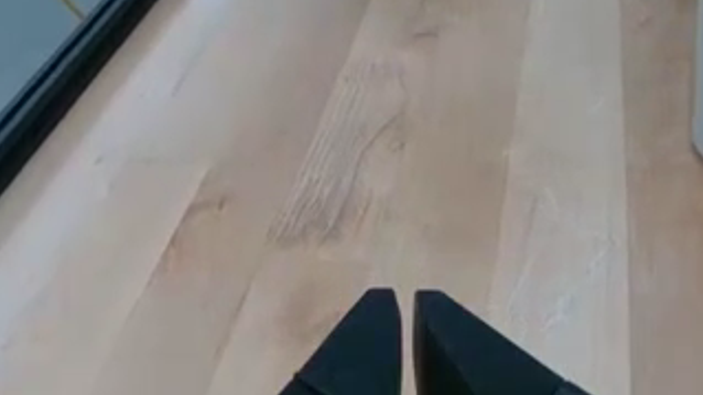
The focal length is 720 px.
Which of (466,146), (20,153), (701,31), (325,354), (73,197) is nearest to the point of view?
(325,354)

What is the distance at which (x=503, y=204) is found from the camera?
29.1 cm

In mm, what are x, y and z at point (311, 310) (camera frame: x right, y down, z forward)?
(-15, 43, 272)

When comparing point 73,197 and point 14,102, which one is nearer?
point 73,197

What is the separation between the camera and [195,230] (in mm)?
318

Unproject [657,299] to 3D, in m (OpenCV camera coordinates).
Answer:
(0.105, 0.035, 0.244)

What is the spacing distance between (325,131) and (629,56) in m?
0.150

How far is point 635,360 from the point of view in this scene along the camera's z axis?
23.0 centimetres

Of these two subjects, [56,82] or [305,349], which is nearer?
[305,349]

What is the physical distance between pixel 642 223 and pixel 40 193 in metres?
0.283

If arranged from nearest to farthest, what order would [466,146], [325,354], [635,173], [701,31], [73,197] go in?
[325,354] → [701,31] → [635,173] → [466,146] → [73,197]

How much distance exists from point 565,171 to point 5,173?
0.280 m

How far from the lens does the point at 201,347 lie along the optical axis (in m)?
0.270

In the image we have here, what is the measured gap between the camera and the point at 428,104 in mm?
348

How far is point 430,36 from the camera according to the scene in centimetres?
39.2

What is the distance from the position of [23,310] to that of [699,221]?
27.6 cm

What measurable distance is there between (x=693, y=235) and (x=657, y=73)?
0.099m

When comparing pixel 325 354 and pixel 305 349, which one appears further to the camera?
pixel 305 349

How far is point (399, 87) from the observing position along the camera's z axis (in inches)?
14.32

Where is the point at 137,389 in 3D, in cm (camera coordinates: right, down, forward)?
(-7.9, 7.1, 26.2)

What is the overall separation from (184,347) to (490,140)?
15.8 cm

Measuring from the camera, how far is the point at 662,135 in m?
0.299

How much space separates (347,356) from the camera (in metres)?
0.081
